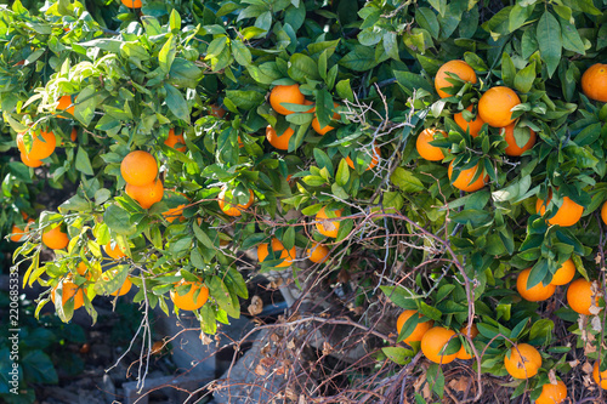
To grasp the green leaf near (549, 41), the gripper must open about 0.04 meters.
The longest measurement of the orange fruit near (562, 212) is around 0.08 meters.
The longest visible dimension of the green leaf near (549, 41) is 0.11 meters.
